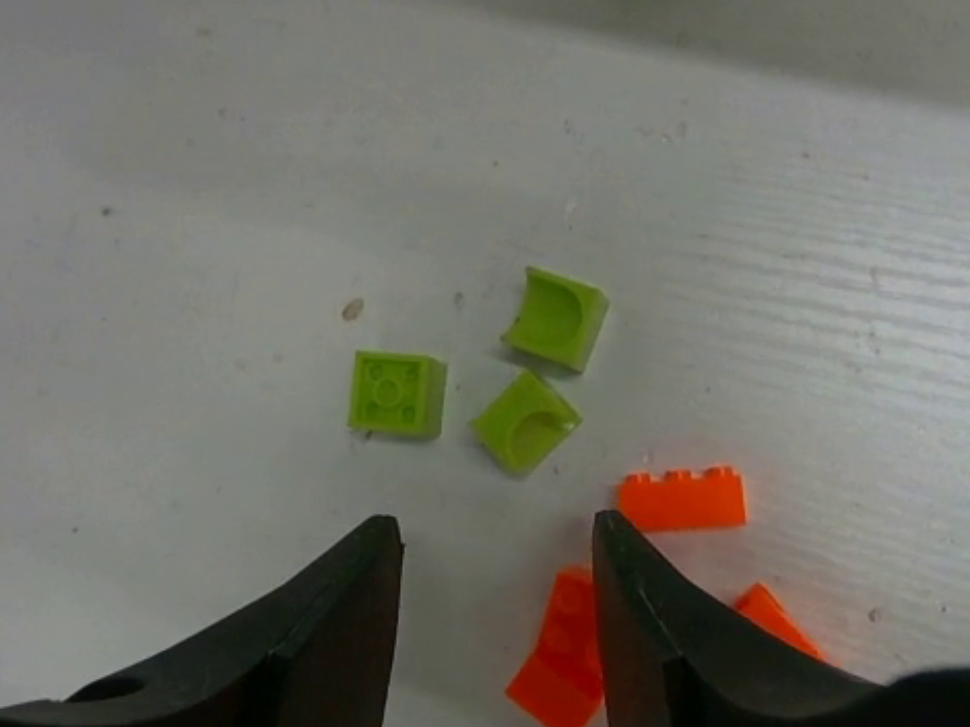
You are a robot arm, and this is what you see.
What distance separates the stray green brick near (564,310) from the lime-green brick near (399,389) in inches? 1.4 inches.
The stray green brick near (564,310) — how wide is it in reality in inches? 0.6 inches.
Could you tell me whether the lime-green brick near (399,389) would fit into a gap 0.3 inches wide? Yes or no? No.
